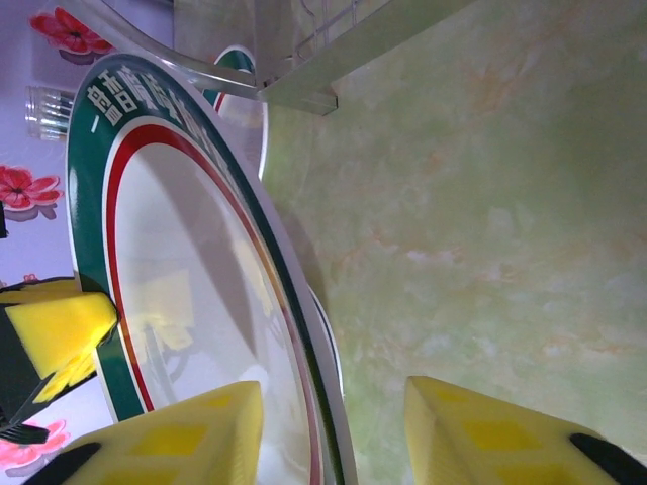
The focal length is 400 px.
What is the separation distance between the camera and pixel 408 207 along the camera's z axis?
249 mm

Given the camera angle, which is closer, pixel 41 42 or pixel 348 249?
pixel 348 249

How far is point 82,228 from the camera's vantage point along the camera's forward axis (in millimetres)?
171

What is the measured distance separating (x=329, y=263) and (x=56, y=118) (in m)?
0.423

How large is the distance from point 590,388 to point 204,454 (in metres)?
0.173

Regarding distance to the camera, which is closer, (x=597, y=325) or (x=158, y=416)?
(x=158, y=416)

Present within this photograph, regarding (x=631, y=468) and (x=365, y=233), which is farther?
(x=365, y=233)

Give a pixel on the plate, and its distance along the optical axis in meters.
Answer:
(182, 273), 0.143 meters

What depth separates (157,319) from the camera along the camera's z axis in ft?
0.549

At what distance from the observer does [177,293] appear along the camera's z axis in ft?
0.493

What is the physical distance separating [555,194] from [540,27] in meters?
0.079

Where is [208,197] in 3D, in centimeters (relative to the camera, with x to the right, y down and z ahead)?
(-3.1, -1.2, 10.5)

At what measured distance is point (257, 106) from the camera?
1.322ft

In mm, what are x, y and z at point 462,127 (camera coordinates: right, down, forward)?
(75, -64, 217)

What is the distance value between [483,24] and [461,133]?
0.057 metres

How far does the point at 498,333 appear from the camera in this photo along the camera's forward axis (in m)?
0.201

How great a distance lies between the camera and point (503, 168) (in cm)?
19.8

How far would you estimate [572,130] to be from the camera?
0.565 ft
